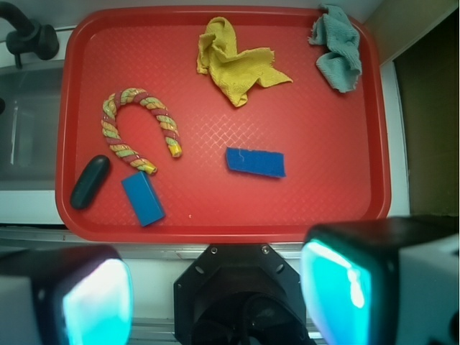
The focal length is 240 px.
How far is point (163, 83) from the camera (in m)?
0.30
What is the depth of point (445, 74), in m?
0.24
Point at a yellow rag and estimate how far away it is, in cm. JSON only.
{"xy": [237, 62], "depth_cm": 28.6}
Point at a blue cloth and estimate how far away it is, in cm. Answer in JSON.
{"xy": [338, 49], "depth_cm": 28.6}
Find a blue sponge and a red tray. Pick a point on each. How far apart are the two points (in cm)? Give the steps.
Blue sponge: at (256, 162), depth ≈ 28.0 cm
Red tray: at (215, 215), depth ≈ 28.8 cm
Gap across the image ≈ 8.0 cm
Depth gap = 28.8 - 28.0 = 0.8 cm
Distance = sqrt(gap across the image^2 + depth gap^2) = sqrt(8.0^2 + 0.8^2) = 8.0 cm
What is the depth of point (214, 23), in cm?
29.4
